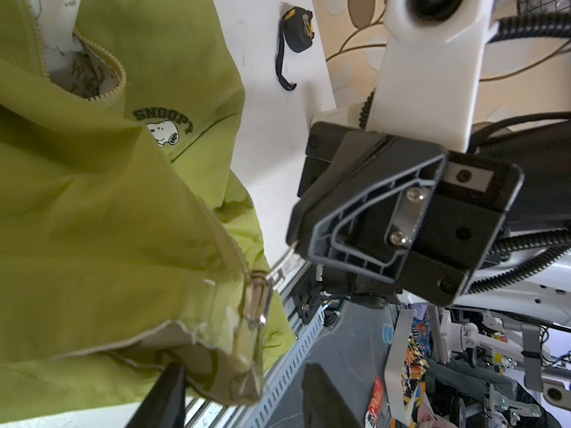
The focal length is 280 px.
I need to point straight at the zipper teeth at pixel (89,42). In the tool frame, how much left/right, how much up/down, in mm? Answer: left: 118 millimetres and up: 106 millimetres
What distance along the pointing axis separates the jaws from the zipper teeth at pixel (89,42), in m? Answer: roughly 0.190 metres
